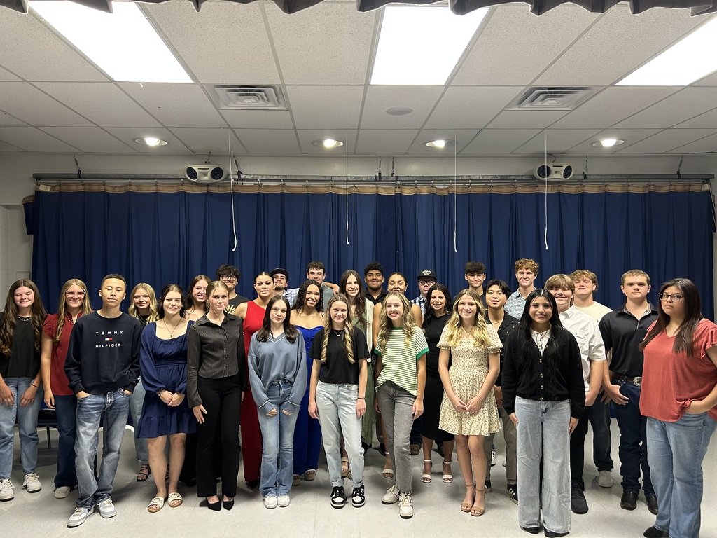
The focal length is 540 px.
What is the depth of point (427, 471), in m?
4.477
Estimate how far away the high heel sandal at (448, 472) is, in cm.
463.0
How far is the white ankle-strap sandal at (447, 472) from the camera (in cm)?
463.0
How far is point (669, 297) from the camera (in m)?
3.388
